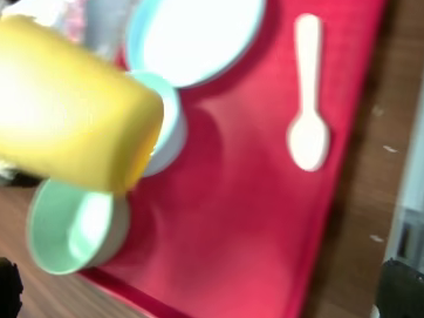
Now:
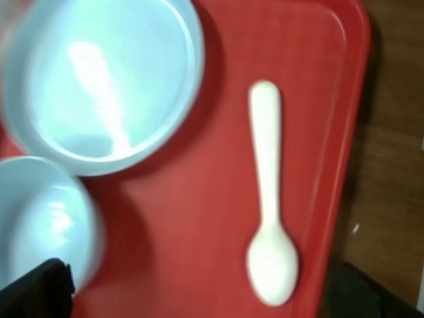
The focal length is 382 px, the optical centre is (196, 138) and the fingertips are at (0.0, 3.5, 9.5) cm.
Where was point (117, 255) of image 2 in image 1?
[194, 146]
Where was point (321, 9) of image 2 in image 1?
out of view
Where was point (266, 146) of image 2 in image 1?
[309, 58]
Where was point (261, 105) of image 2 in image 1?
[306, 31]
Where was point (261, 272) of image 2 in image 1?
[299, 146]
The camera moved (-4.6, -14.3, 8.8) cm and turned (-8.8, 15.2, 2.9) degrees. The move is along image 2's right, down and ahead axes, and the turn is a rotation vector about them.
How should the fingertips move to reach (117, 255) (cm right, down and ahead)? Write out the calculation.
Match in image 1: (194, 146)
Lens distortion: small
With the camera's turn undone = (194, 146) rotated by (8.8, -15.2, -2.9) degrees = (88, 89)
Parallax in y = 89 − 255 = -166 px
Pixels from centre = 89 − 138 = -49 px
Depth = (focal length × move down − pixels from centre × move ahead) / parallax = (382 × (-14.3) − (-49) × 8.8) / (-166) = (-5462.6 − (-431.2)) / (-166) = -5031.4 / (-166) = 30.3 cm
Right of the camera = (x − centre x) × depth / focal length = (117 − 196) × 30.3 / 382 = -6.3 cm
Down from the camera = (y − centre y) × depth / focal length = (255 − 138) × 30.3 / 382 = 9.3 cm
Offset = (right, down, depth) − fingertips = (-6.3, 9.3, 30.3) − (0.0, 3.5, 9.5) = (-6.3, 5.8, 20.8) cm
Would the fingertips close on that exact spot? no
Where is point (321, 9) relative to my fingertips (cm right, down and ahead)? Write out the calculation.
Match in image 1: out of view, so can't triangulate
Depth by eye ≈ 28.9 cm
Right of the camera = (x − centre x) × depth / focal length = (321 − 196) × 28.9 / 382 = 9.5 cm
Down from the camera = (y − centre y) × depth / focal length = (9 − 138) × 28.9 / 382 = -9.8 cm
Offset = (right, down, depth) − fingertips = (9.5, -9.8, 28.9) − (0.0, 3.5, 9.5) = (9.5, -13.3, 19.4) cm
Would the fingertips close on that exact spot? no
